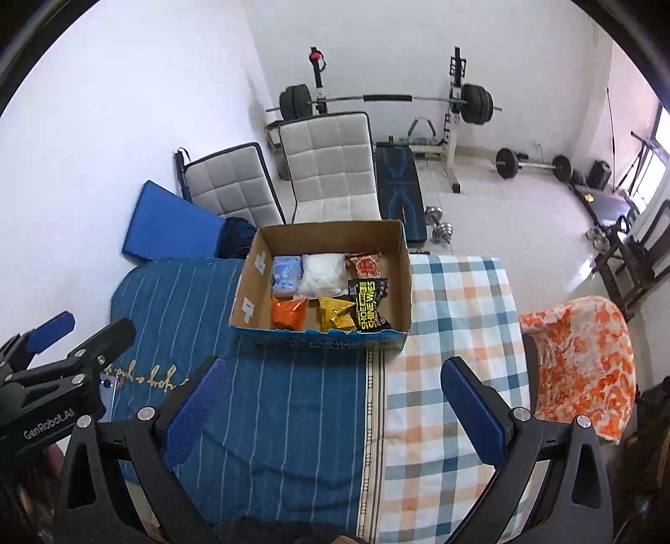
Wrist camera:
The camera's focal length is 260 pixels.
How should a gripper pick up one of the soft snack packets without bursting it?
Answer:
Gently, with a light grip
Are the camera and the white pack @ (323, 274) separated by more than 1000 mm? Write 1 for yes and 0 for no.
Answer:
0
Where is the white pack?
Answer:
The white pack is in the open cardboard box.
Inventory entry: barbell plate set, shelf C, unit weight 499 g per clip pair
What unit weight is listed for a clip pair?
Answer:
499 g
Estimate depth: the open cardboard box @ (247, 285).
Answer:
586 mm.
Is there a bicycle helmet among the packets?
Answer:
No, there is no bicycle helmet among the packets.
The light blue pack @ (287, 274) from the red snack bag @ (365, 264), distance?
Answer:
189 mm.
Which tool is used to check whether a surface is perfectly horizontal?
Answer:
A spirit level
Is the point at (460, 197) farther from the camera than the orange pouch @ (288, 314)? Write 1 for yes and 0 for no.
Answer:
1
